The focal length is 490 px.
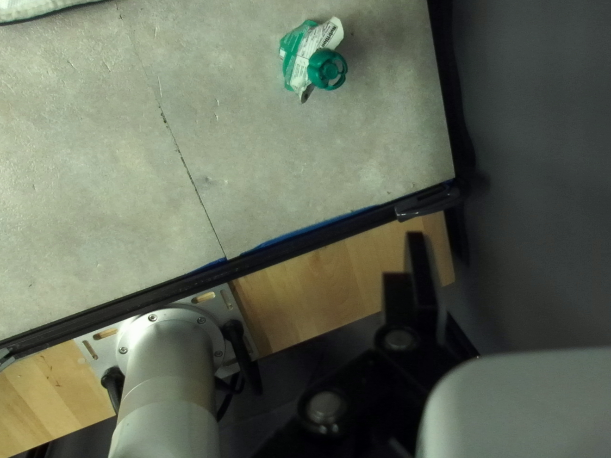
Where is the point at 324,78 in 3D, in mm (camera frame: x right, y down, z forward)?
(16, -118, 391)

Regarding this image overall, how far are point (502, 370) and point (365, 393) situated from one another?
3.3 centimetres

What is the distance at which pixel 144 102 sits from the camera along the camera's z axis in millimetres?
522

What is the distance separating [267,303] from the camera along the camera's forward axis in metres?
0.646

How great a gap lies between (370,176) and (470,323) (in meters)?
0.325

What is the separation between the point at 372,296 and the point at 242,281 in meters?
0.179

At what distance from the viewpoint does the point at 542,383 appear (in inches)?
2.86

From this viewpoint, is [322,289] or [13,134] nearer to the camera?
[13,134]

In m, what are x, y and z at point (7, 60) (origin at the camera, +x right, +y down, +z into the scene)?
(-0.271, -0.155, 0.487)

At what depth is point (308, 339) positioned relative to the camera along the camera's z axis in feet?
2.345

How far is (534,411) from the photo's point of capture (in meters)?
0.069

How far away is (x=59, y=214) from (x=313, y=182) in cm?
27.3

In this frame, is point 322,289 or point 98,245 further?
point 322,289

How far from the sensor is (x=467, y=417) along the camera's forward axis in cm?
7.0

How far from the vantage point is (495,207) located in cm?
58.4

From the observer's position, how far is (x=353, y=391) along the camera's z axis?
10.0 cm

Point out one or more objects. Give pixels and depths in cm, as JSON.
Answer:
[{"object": "loose pouch", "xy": [310, 59], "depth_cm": 39.1}]

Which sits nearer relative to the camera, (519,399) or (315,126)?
(519,399)
